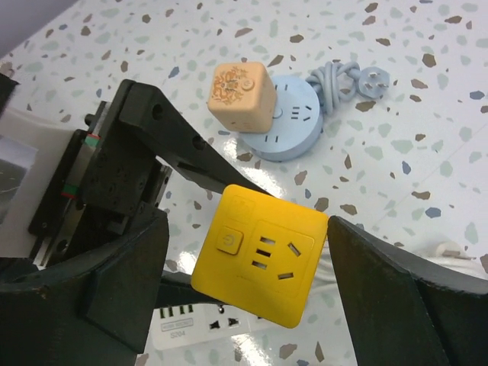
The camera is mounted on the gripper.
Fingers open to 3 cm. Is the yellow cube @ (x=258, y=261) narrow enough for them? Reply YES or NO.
NO
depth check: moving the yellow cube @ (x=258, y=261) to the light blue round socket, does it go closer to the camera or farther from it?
farther
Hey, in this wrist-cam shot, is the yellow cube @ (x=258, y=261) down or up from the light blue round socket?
down
